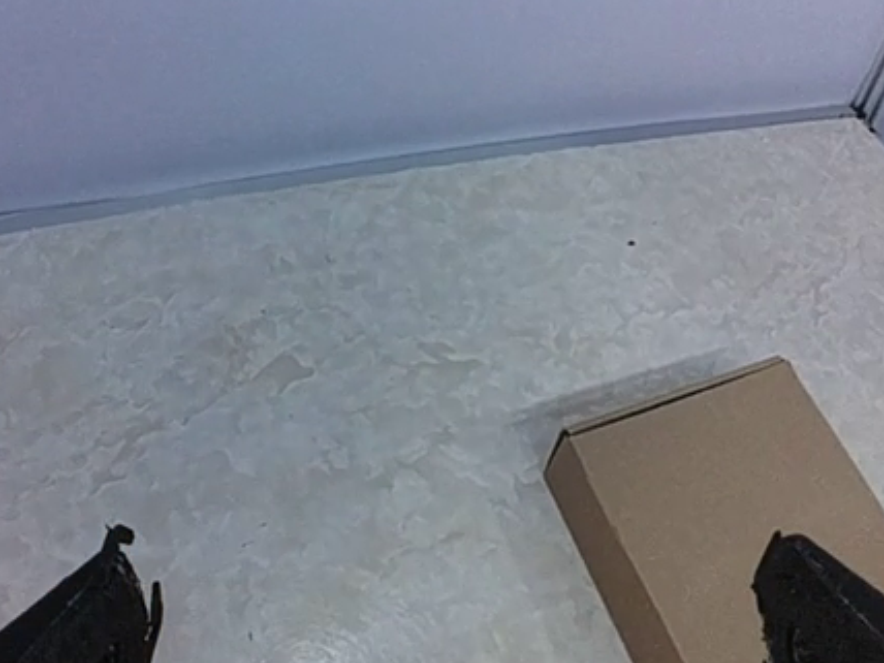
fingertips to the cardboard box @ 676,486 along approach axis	23.0 cm
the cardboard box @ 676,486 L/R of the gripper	right
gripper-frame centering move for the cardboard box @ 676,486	right by 13.9 cm / down by 22.5 cm
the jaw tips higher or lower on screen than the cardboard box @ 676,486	lower
